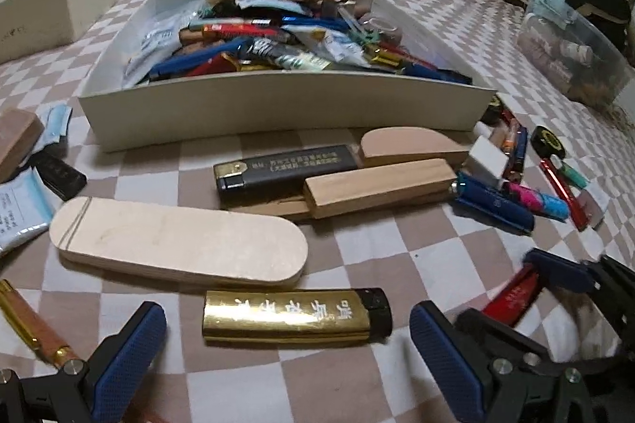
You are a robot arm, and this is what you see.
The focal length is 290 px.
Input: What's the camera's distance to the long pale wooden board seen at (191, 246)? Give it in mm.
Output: approx. 123 mm
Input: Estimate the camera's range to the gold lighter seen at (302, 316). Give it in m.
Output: approx. 0.113 m
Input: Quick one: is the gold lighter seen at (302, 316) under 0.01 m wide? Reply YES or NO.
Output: NO
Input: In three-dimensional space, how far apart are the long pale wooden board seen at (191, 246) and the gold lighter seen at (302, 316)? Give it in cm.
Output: approx. 5.6 cm
